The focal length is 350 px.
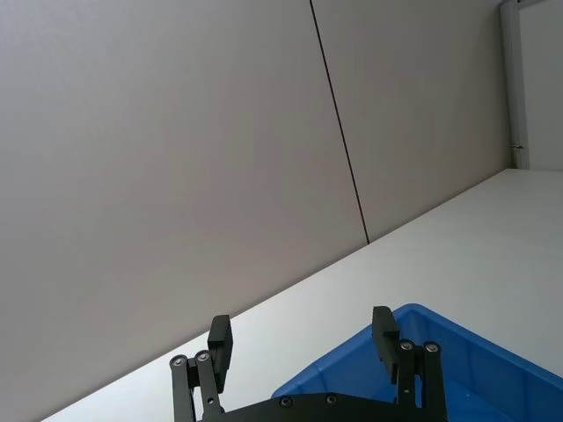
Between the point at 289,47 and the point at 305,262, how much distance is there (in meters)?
0.35

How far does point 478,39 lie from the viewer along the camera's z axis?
2.260 ft

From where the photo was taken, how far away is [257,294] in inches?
22.33

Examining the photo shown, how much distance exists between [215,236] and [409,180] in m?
0.40

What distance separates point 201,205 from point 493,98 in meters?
0.66

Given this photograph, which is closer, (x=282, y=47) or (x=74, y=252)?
(x=74, y=252)

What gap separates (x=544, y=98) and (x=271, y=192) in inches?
22.73

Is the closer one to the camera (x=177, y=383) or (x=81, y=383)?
(x=177, y=383)

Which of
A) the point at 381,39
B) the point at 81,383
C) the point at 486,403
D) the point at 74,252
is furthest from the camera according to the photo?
the point at 381,39

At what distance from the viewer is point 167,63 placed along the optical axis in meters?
0.46

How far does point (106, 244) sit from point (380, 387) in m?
0.37

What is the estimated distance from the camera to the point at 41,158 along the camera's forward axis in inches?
16.05

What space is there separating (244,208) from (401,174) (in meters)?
0.32

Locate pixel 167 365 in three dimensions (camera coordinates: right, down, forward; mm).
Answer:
(-161, 223, 482)

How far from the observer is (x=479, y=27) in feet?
2.25

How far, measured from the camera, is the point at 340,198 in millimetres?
611

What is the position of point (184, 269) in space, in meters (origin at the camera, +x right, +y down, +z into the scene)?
(-0.144, 0.093, 0.505)

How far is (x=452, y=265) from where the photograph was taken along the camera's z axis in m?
0.51

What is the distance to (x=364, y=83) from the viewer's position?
1.951ft

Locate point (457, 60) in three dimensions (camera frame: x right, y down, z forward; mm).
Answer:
(344, -287, 676)

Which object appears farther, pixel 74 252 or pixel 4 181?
pixel 74 252

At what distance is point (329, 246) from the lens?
2.024ft

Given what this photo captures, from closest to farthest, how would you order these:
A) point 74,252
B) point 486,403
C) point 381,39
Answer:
point 486,403 → point 74,252 → point 381,39
